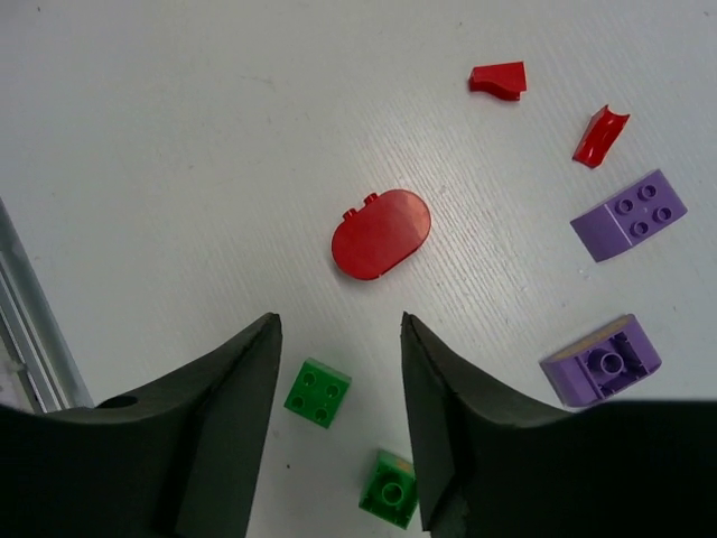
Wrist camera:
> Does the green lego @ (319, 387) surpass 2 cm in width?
Yes.
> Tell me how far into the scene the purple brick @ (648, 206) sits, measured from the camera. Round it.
26 cm.
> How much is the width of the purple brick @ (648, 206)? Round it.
3 cm.
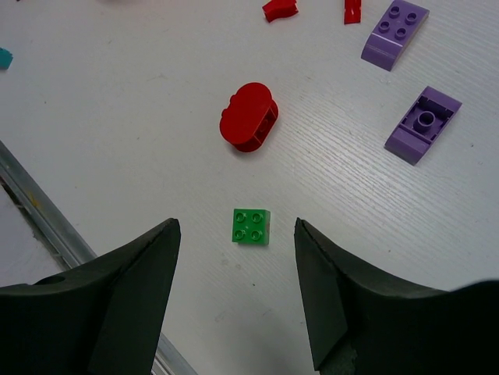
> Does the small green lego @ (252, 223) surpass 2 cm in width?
Yes.
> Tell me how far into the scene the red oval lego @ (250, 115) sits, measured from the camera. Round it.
29 cm.
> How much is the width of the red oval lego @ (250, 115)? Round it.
5 cm.
